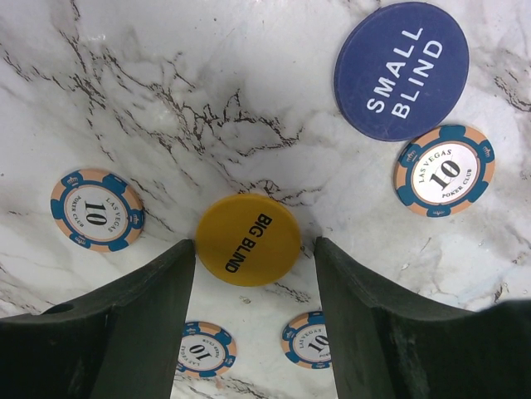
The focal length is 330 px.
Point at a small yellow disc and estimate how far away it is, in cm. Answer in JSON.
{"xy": [247, 236], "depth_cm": 14.2}
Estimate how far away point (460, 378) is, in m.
0.043
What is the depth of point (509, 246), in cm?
15.1
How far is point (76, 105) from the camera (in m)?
0.125
